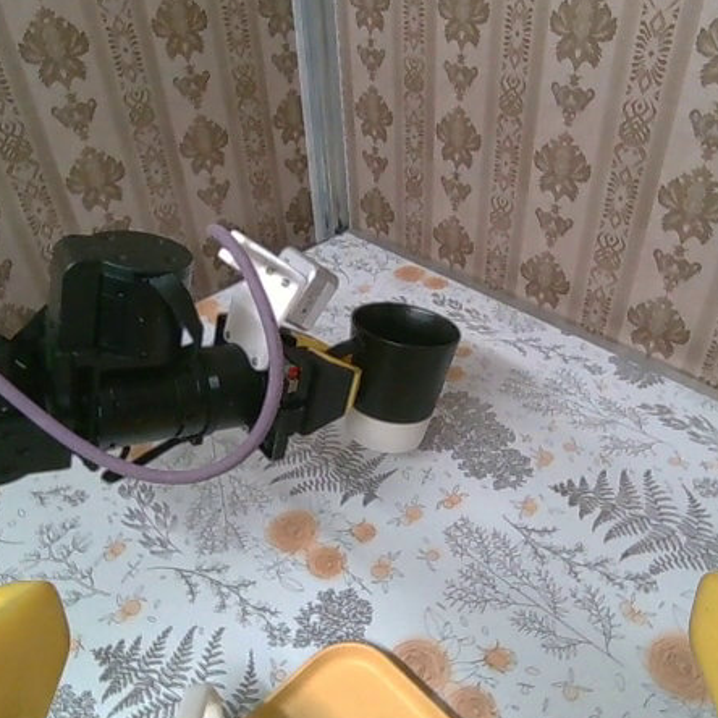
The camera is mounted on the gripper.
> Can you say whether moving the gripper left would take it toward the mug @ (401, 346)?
No.
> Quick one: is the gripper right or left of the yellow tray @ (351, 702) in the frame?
Right.
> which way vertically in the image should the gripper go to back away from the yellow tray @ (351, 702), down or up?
Up.
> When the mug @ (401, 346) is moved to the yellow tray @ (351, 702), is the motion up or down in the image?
Down.
